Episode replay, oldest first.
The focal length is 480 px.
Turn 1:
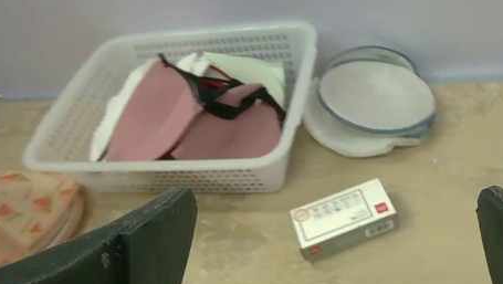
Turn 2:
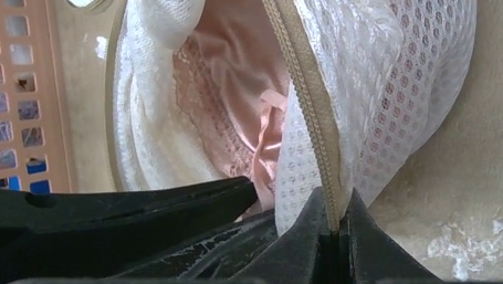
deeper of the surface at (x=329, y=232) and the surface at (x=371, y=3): the surface at (x=371, y=3)
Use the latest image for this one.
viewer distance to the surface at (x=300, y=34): 11.6 cm
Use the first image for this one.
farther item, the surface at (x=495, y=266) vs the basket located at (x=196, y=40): the basket located at (x=196, y=40)
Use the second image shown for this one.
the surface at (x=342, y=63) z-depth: 11.9 cm
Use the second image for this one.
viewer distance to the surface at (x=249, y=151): 21.7 cm
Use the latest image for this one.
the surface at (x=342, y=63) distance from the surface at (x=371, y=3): 2.2 cm
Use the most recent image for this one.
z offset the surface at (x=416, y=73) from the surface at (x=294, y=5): 3.3 cm
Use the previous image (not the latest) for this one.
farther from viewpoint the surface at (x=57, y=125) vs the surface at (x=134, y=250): the surface at (x=57, y=125)
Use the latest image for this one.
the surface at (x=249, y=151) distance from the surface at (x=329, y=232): 11.5 cm
